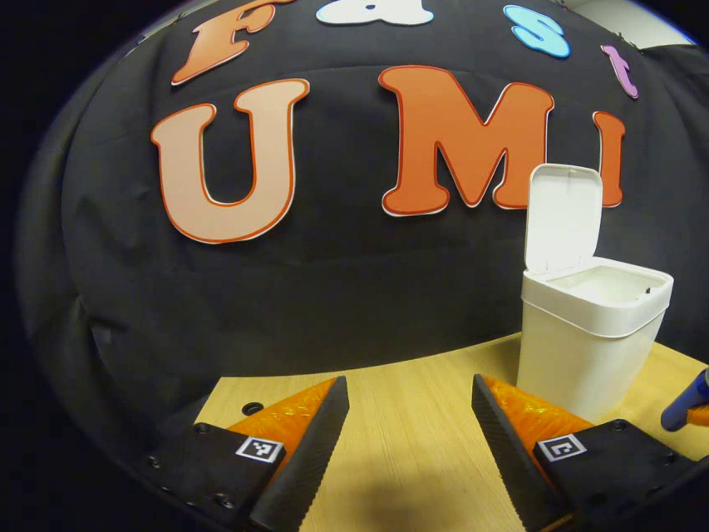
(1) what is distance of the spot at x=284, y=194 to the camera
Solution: Close to 40.0 cm.
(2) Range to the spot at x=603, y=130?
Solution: About 35.4 cm.
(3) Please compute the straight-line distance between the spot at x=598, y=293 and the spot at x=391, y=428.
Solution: Around 46.8 cm.
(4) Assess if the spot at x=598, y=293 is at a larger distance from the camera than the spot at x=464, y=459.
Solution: Yes.
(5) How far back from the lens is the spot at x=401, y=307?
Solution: Roughly 49.0 cm.
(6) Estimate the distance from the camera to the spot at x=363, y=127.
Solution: It's 36.9 cm away.
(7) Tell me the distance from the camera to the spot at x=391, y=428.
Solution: Somewhere near 36.5 cm.
